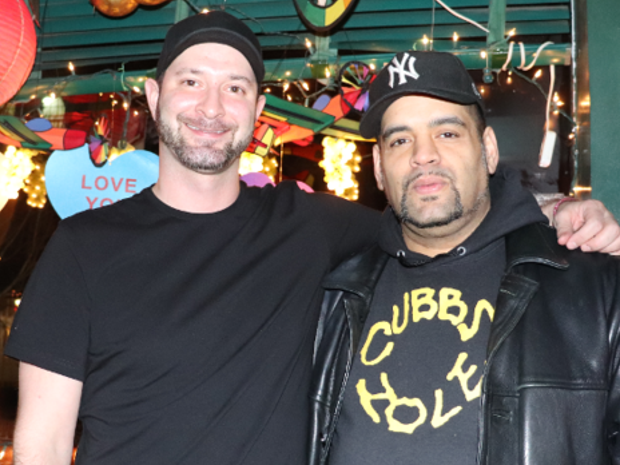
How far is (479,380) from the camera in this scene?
1641 mm

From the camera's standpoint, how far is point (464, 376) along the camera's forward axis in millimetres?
1652

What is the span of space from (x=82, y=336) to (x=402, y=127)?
3.35 ft

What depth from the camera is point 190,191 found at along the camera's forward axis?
1939 mm

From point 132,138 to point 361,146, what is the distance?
1.48 m

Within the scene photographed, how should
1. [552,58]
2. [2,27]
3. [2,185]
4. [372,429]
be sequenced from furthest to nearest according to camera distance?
[2,185] > [552,58] > [2,27] > [372,429]

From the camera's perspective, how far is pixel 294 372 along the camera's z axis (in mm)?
1836

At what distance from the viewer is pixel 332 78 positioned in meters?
3.64

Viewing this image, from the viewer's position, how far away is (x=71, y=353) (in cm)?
170

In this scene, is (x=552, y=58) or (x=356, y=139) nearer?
(x=552, y=58)

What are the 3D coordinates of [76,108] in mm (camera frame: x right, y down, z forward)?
(-1437, -760, 4280)

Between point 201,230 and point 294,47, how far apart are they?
6.90 ft

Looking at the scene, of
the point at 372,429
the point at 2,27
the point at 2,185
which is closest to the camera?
the point at 372,429

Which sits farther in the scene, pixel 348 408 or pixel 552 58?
pixel 552 58

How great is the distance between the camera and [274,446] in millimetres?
1729

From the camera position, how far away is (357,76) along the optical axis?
3.42m

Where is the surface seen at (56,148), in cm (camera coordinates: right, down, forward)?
(-130, -43, 357)

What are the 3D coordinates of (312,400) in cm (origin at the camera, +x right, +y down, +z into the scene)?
(1, 45, 183)

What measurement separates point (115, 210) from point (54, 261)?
24 centimetres

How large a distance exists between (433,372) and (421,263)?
1.03 feet

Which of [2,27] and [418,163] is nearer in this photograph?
[418,163]

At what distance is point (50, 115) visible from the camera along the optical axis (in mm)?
3832

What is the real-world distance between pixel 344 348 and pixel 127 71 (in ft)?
8.72
